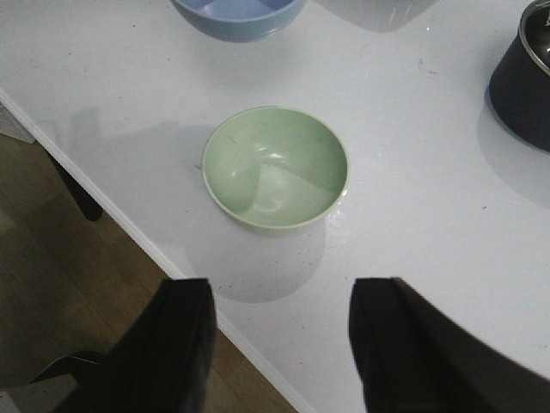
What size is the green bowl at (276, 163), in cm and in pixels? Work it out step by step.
Actual span ≈ 12.7 cm
Opposite edges: (203, 168), (347, 168)
Span in pixels = 347 - 203 = 144 px
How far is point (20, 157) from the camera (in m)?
1.29
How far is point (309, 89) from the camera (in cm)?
50.7
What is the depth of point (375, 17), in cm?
58.0
